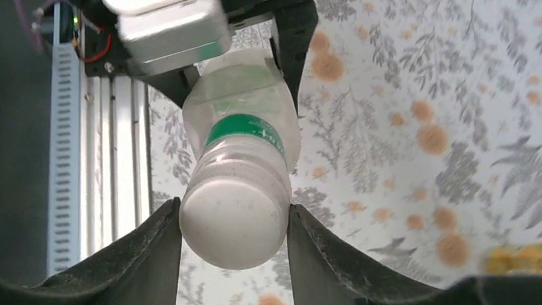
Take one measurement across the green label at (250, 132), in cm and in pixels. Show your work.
Actual span: about 3.2 cm
Opposite edges: (214, 127), (280, 137)
Apparent span = sqrt((280 - 214)^2 + (137 - 127)^2) = 67 px
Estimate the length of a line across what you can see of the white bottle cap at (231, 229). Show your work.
Actual span: about 4.1 cm
Opposite edges: (227, 268), (240, 159)
Apparent span = sqrt((240 - 227)^2 + (268 - 159)^2) = 110 px
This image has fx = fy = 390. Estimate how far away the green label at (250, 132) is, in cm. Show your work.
Distance = focal length * actual span / apparent span = 390 * 3.2 / 67 = 18.6 cm
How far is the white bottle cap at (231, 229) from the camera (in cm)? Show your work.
Distance = focal length * actual span / apparent span = 390 * 4.1 / 110 = 14.5 cm
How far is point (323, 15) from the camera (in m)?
0.577
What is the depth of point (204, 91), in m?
0.220
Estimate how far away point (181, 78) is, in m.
0.241
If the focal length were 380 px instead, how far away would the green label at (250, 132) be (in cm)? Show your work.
Distance = focal length * actual span / apparent span = 380 * 3.2 / 67 = 18.1 cm
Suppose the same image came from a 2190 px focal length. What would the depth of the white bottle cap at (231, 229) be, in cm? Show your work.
Distance = focal length * actual span / apparent span = 2190 * 4.1 / 110 = 81.6 cm
